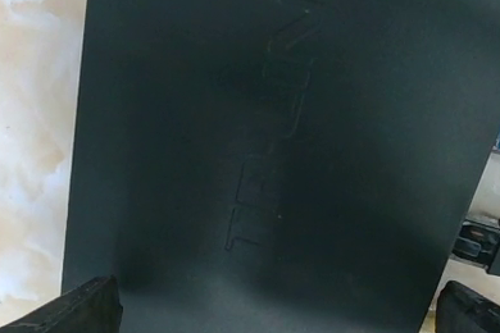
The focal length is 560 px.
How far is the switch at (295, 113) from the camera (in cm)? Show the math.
Real span ~ 9.8 cm
Edge pixels: (84, 45), (481, 173)
Span in pixels = sqrt((481 - 84)**2 + (173 - 45)**2) = 417 px
Depth = focal length * real span / span in pixels = 560 * 9.8 / 417 = 13.2 cm
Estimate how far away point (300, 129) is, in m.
0.130
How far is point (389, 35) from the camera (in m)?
0.119
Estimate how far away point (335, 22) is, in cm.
12.0
